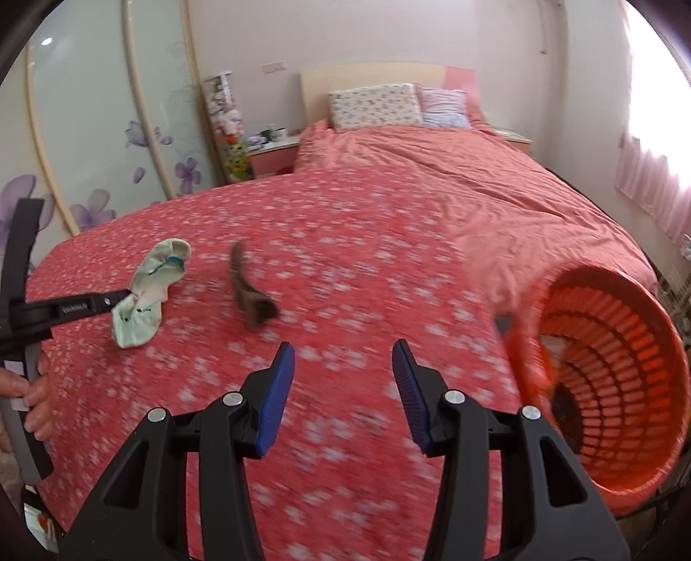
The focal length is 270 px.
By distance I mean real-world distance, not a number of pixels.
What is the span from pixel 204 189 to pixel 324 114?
113.0cm

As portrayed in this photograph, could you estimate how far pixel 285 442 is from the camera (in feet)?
0.442

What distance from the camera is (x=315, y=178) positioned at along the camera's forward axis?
0.411 m

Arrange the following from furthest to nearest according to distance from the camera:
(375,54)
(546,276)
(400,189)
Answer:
(375,54) > (400,189) > (546,276)

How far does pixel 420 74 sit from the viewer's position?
1.587 meters

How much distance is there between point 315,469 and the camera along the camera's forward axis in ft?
0.401

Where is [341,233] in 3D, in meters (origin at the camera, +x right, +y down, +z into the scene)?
(-0.005, -0.053, 0.283)

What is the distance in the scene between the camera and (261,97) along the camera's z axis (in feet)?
5.638

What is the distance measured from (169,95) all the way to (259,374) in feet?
6.911

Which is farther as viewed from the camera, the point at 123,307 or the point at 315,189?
the point at 315,189

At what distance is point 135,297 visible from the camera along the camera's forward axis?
7.70 inches

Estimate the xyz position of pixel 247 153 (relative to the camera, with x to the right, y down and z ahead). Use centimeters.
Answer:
(-73.9, -97.0, 174.8)

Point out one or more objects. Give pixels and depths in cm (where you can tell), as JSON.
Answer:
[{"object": "orange slatted plastic basket", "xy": [622, 380]}, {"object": "red flower-patterned bedspread", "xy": [346, 259], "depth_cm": 25.1}]

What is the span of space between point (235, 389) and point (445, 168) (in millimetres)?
1218

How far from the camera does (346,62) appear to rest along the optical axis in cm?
158.2

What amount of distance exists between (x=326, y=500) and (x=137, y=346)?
20.8 centimetres

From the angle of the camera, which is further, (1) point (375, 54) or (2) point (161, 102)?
(1) point (375, 54)

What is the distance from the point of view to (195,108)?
1567 mm
